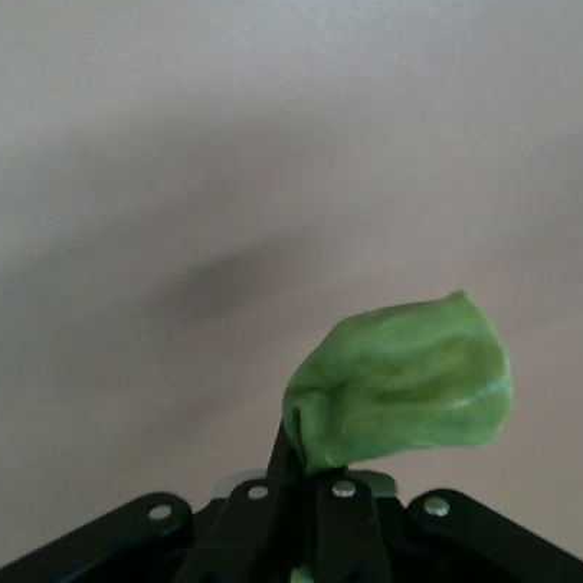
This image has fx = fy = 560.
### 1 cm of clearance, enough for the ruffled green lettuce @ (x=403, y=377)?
No.

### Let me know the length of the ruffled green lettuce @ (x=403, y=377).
Measured end to end, the ruffled green lettuce @ (x=403, y=377) is approximately 5.4 cm.

